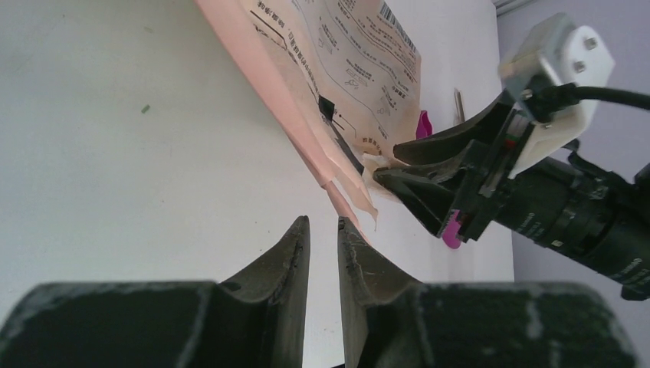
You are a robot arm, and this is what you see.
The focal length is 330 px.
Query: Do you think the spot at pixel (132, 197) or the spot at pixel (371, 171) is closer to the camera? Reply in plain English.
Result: Checking the spot at pixel (132, 197) against the spot at pixel (371, 171), the one with less depth is the spot at pixel (132, 197).
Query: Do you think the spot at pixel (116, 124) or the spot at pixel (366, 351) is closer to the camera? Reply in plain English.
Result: Checking the spot at pixel (116, 124) against the spot at pixel (366, 351), the one with less depth is the spot at pixel (366, 351).
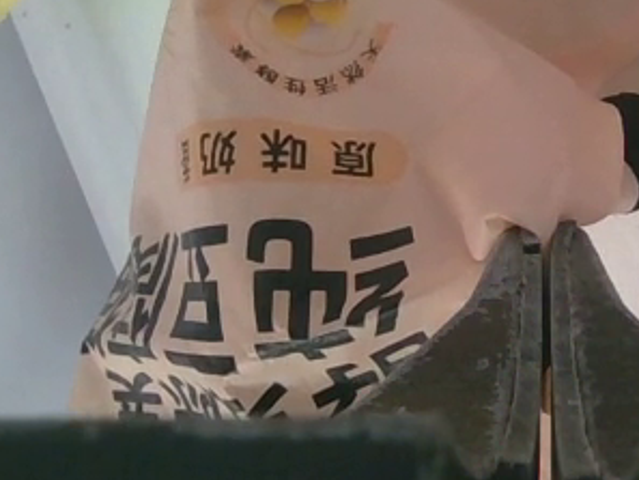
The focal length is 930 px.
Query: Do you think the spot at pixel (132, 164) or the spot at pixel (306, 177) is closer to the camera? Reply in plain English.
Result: Checking the spot at pixel (132, 164) against the spot at pixel (306, 177), the one with less depth is the spot at pixel (306, 177).
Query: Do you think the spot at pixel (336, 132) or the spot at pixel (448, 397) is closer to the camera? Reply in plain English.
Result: Checking the spot at pixel (336, 132) against the spot at pixel (448, 397), the one with less depth is the spot at pixel (448, 397).
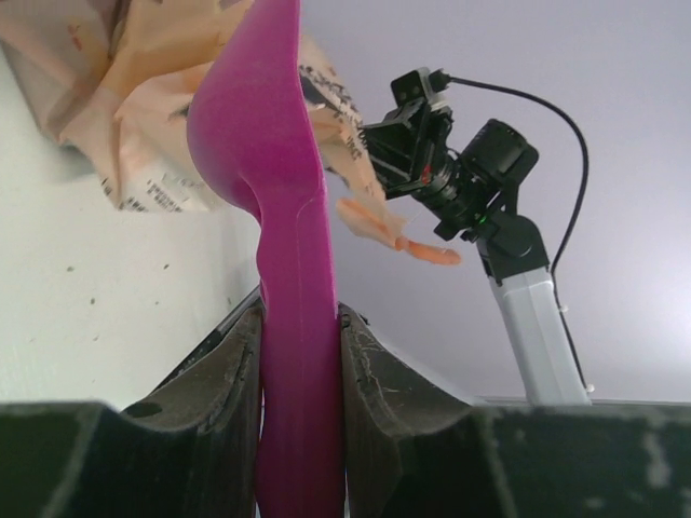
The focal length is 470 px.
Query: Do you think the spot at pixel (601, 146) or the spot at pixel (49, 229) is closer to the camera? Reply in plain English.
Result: Checking the spot at pixel (601, 146) against the spot at pixel (49, 229), the one with less depth is the spot at pixel (49, 229).
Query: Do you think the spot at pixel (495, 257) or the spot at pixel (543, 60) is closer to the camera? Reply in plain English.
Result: Checking the spot at pixel (495, 257) against the spot at pixel (543, 60), the one with less depth is the spot at pixel (495, 257).
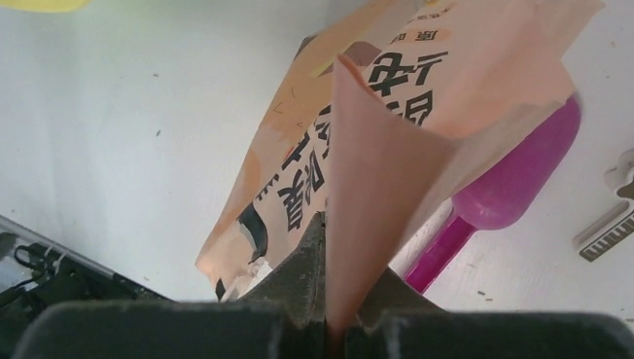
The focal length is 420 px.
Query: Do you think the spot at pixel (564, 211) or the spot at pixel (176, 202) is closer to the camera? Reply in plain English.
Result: Checking the spot at pixel (564, 211) against the spot at pixel (176, 202), the one with less depth is the spot at pixel (564, 211).
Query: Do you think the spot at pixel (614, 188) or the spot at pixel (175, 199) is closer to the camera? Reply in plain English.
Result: Checking the spot at pixel (614, 188) against the spot at pixel (175, 199), the one with less depth is the spot at pixel (614, 188).
